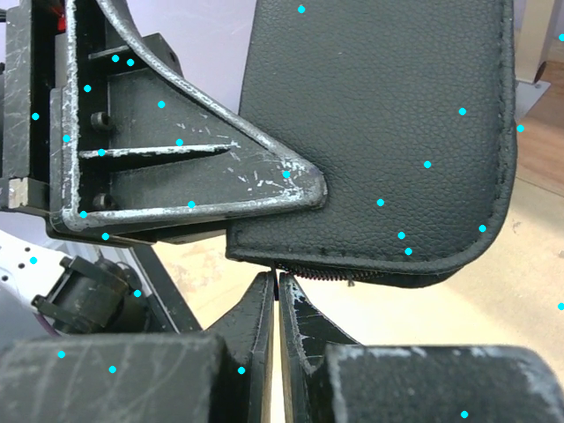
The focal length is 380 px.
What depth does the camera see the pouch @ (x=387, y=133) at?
12.6 centimetres
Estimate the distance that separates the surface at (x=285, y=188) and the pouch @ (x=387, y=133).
3.8 centimetres
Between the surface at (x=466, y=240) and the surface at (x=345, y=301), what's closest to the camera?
the surface at (x=466, y=240)
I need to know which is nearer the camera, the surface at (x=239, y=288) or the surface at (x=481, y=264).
the surface at (x=481, y=264)
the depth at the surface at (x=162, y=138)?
13.5 centimetres
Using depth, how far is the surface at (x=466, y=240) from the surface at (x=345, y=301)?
35.8 centimetres
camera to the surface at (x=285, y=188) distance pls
12.4 centimetres
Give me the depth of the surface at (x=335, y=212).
12.6 centimetres
